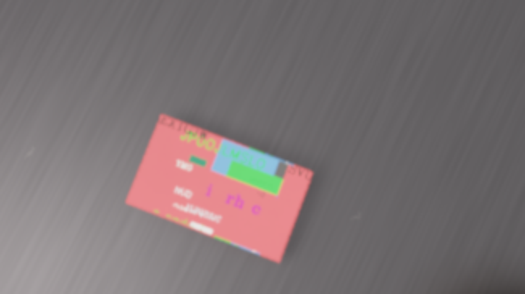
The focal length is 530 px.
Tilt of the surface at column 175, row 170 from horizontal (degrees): 0
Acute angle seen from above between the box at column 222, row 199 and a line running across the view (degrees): 21
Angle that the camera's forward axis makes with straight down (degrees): 8
